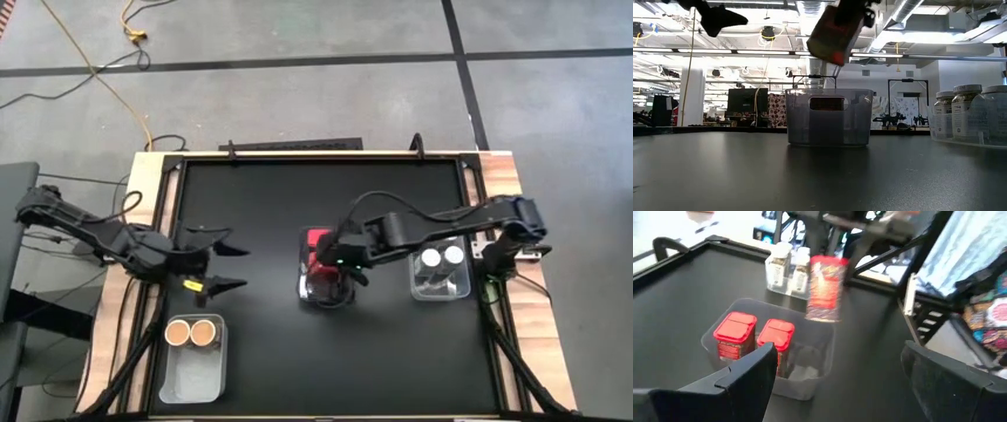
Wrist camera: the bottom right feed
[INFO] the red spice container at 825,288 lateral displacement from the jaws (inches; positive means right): -0.2
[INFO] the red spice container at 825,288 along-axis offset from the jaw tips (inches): 5.7
